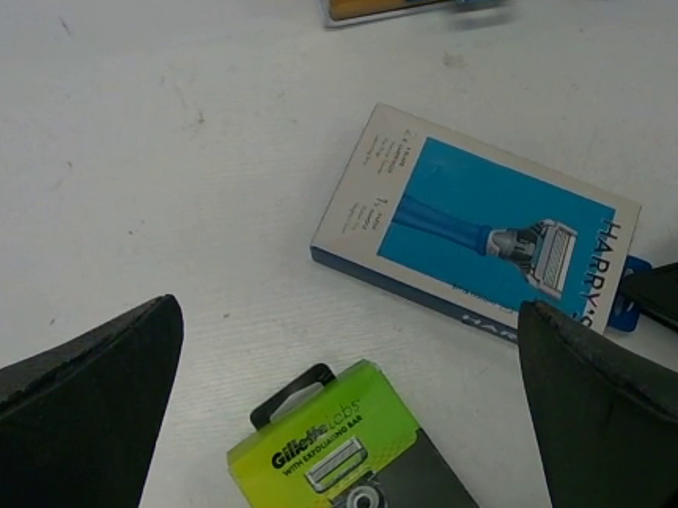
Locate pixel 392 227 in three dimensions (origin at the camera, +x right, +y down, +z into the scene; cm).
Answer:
(3.4, -1.7, 39.3)

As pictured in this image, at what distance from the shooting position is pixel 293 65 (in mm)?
465

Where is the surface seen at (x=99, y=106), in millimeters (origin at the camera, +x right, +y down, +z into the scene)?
(-174, -108, 456)

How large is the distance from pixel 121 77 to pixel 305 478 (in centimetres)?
31.6

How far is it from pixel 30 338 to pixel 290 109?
233 millimetres

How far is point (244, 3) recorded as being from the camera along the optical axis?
0.480 meters

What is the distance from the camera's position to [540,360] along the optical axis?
5.14 inches

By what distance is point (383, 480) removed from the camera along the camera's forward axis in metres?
0.331

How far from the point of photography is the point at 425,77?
0.461 m

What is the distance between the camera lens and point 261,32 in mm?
473

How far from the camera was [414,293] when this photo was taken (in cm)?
39.2

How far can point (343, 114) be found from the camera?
1.486ft

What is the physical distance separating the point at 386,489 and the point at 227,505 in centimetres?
10.8

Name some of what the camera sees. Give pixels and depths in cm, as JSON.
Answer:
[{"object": "black-and-lime pack", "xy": [346, 458], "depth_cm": 33.5}]

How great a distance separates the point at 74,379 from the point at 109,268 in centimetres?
34.1

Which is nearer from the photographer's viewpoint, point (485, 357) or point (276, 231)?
point (485, 357)

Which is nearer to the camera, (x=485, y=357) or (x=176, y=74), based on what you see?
(x=485, y=357)

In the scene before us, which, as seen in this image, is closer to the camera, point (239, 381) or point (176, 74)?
point (239, 381)
